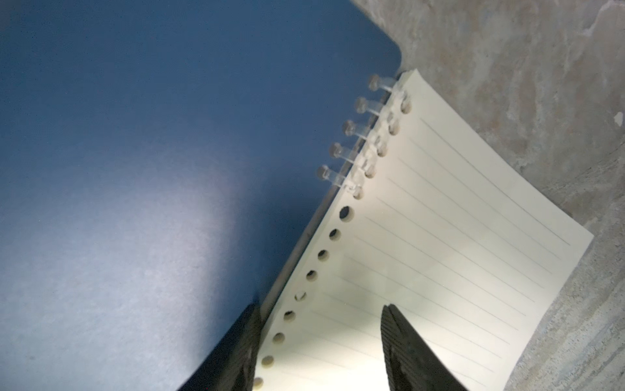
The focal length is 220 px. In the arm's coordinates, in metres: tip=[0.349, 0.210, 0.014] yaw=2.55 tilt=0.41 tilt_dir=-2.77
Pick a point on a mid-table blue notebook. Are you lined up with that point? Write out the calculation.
Mid-table blue notebook: pixel (134, 169)
Spot straight below the gripper: (314, 307)
Gap right in the picture ≈ -0.066 m
Gap up in the picture ≈ 0.061 m
Picture right, in the arm's axes = (cos(yaw), sin(yaw)) = (cos(2.55), sin(2.55)) = (-0.830, 0.558)
Picture up, in the arm's axes = (-sin(yaw), cos(yaw)) = (-0.558, -0.830)
Move = gap right × picture right + gap up × picture up = -0.066 × (-0.830, 0.558) + 0.061 × (-0.558, -0.830) = (0.021, -0.087) m
New position = tip + move = (0.349, 0.210) + (0.021, -0.087) = (0.370, 0.123) m
Distance to move = √(0.021² + (-0.087)²) = 0.089 m
Lined up (within 0.02 m)? 0.089 ≥ 0.02, so no
